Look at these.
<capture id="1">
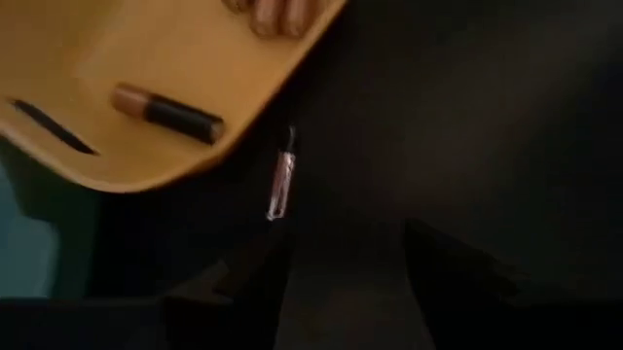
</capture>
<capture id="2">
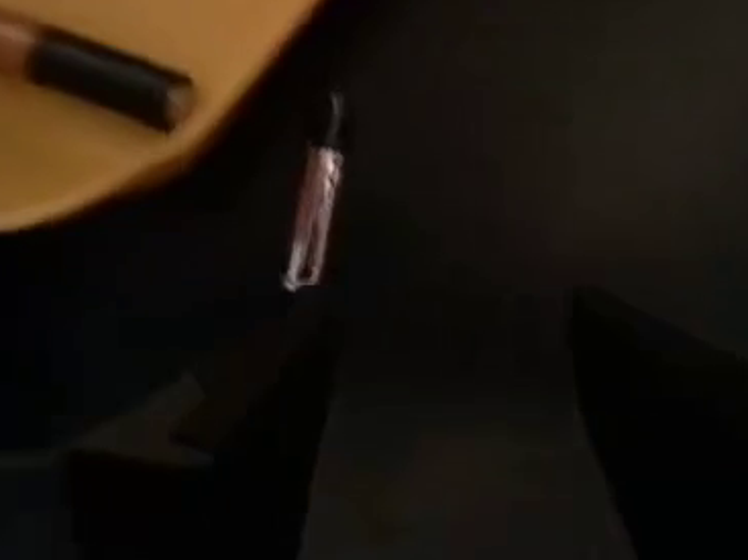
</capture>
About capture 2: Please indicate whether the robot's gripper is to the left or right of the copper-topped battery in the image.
right
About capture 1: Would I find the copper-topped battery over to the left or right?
left
